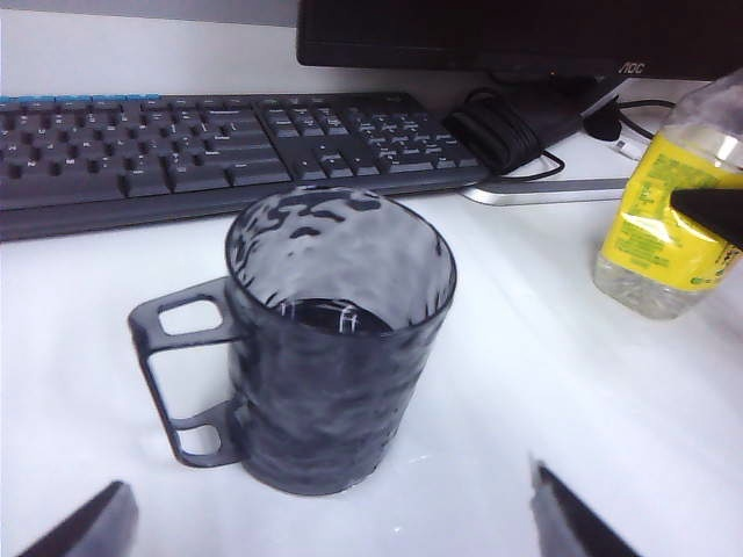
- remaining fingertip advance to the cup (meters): 0.055
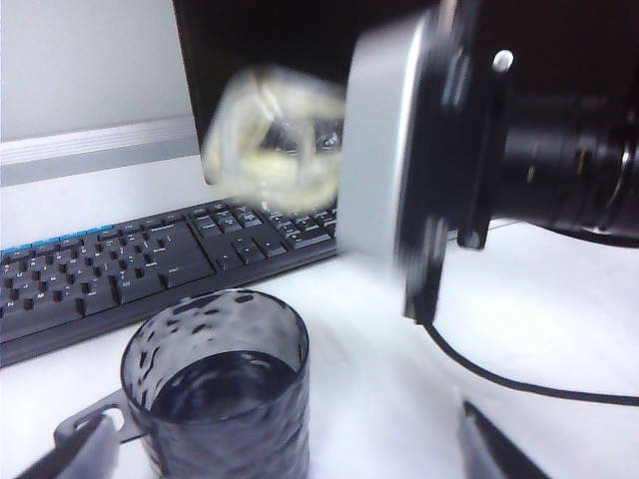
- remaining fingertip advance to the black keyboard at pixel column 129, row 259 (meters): 0.252
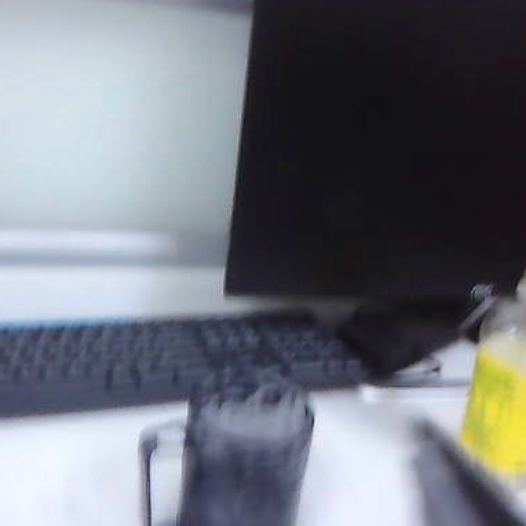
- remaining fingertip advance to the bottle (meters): 0.264
